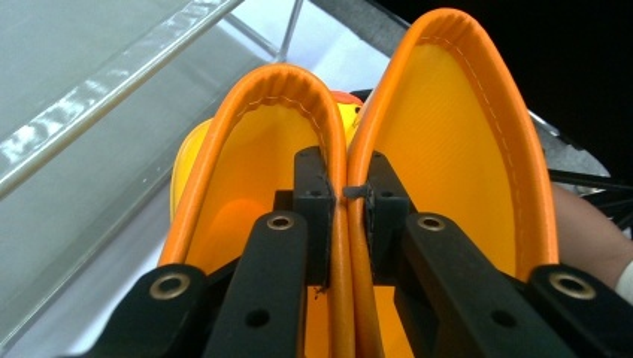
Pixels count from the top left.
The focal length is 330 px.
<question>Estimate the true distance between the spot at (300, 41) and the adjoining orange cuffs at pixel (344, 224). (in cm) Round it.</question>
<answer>47</answer>
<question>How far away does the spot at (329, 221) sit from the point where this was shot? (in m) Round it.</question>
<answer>0.08</answer>
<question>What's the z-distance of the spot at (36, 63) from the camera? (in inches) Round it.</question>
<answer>15</answer>
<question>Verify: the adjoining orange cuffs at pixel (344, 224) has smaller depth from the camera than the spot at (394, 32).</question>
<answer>Yes</answer>
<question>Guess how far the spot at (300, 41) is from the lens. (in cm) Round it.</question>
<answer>50</answer>
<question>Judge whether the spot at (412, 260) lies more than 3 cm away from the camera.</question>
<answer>Yes</answer>
